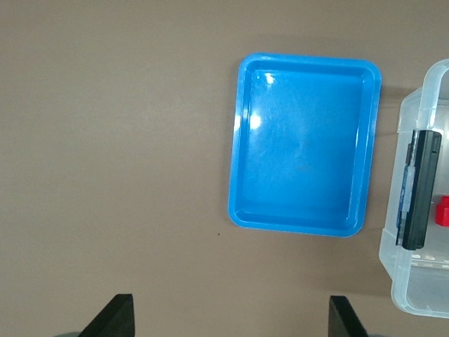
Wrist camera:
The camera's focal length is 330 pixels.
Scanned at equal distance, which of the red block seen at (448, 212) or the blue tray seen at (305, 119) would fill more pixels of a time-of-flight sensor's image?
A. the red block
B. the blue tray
B. the blue tray
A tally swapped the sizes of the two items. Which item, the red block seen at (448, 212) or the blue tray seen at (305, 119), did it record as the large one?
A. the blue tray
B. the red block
B. the red block
